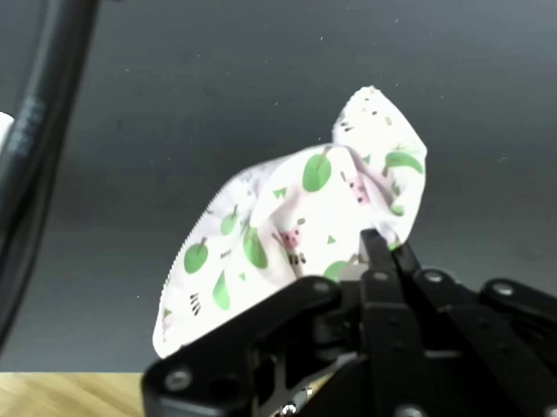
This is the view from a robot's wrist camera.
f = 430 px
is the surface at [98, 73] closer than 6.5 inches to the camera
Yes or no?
no

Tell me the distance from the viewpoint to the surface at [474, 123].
about 17.0 inches

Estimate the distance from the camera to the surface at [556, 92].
about 16.5 inches

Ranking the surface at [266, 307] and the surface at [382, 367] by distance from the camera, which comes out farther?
the surface at [266, 307]

